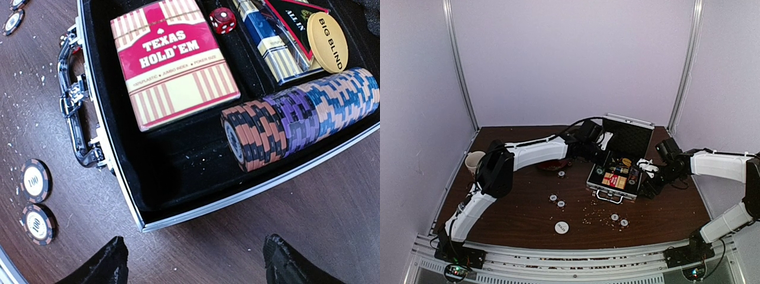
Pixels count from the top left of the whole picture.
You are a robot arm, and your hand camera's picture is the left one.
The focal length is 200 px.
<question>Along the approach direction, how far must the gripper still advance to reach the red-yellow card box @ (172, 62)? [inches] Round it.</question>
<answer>3 inches</answer>
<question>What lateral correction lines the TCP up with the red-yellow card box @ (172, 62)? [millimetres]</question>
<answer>15 millimetres to the left</answer>
